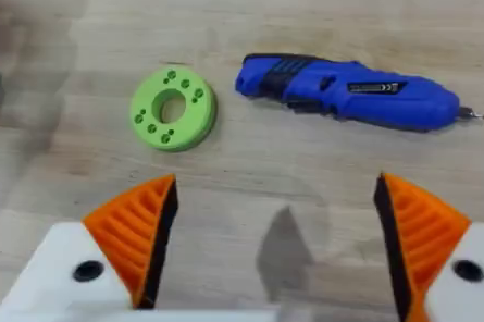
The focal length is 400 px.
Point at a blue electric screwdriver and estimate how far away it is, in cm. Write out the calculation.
Location: (344, 90)
Edge pixels: (239, 73), (472, 110)
Size in pixels = √((472 - 239)² + (110 - 73)²) = 236 px
Actual size ≈ 22.0 cm
Depth = focal length · actual size / size in pixels = 400 · 22.0 / 236 = 37.3 cm
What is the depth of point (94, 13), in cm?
47.9
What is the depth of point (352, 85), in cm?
35.4
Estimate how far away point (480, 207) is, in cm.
35.3
